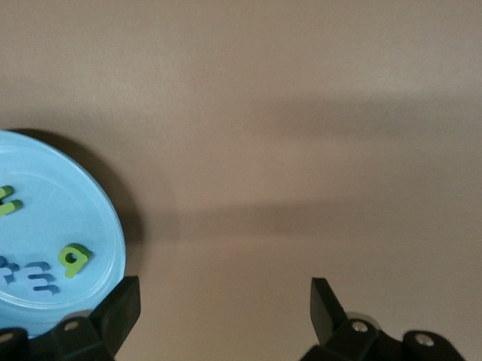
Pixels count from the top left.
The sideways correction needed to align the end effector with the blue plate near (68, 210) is 150 millimeters to the left.
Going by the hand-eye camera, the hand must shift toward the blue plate up.
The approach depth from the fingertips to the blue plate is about 102 millimeters.
